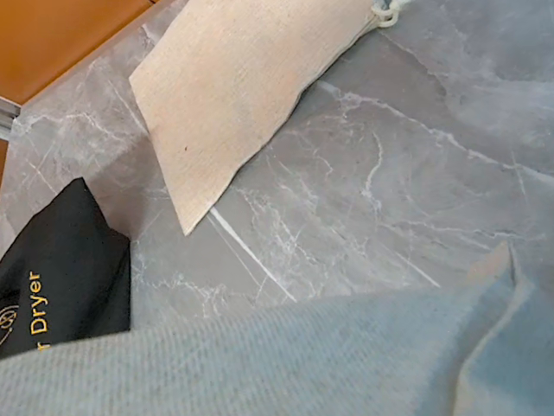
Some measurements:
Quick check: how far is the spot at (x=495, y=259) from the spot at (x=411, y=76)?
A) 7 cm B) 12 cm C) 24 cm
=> B
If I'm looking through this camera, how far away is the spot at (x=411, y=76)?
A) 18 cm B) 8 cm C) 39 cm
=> C
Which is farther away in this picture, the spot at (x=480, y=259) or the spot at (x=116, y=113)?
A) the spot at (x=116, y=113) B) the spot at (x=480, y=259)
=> A
